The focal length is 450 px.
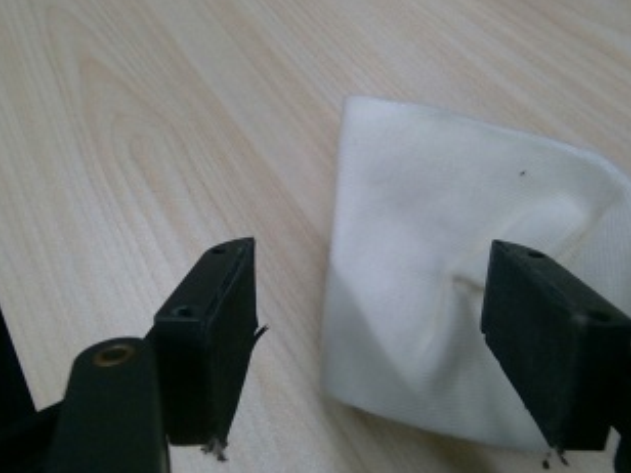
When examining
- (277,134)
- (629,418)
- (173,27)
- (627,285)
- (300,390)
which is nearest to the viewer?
(629,418)

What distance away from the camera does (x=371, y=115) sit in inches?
5.08

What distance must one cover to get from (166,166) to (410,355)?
0.111m

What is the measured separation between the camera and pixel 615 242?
0.101m

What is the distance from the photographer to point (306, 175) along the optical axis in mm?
154

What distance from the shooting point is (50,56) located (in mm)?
199

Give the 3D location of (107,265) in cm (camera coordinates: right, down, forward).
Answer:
(-7.3, 1.0, 15.8)

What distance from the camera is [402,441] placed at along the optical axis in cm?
12.2

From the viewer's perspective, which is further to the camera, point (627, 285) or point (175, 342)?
point (627, 285)

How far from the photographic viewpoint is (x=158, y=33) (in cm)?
19.0

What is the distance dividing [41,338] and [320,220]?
0.340ft

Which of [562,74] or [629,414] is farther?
[562,74]

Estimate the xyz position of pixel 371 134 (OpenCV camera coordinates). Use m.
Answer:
(0.016, -0.030, 0.129)

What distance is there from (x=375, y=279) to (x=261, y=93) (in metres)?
0.089

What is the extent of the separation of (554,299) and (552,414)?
0.018 metres

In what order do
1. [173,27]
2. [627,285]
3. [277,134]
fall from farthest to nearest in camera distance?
1. [173,27]
2. [277,134]
3. [627,285]

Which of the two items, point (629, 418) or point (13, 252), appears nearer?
point (629, 418)

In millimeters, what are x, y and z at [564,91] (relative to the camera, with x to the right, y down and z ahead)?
(84, -49, 146)

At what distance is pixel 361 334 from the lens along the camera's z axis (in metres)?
0.120

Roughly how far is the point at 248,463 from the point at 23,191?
0.135 meters

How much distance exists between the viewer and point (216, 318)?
0.071m

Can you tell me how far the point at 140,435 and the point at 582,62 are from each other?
16.9cm

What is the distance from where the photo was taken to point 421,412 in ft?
0.359
